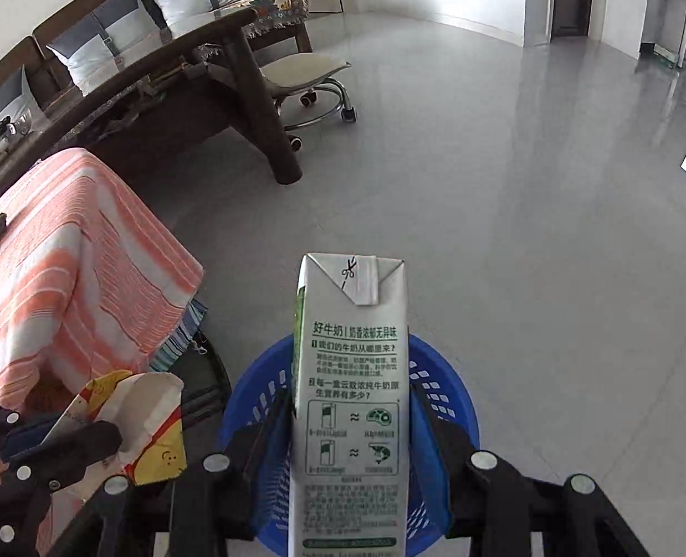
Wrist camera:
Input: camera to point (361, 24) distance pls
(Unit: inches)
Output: 76.1 in
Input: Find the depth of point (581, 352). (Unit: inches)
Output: 21.0 in
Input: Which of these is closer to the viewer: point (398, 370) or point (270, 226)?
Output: point (398, 370)
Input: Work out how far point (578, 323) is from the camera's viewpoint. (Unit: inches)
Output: 22.4 in
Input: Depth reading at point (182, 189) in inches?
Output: 39.4 in
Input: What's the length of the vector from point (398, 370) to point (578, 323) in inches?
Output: 25.5 in
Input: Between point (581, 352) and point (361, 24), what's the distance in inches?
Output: 95.8 in
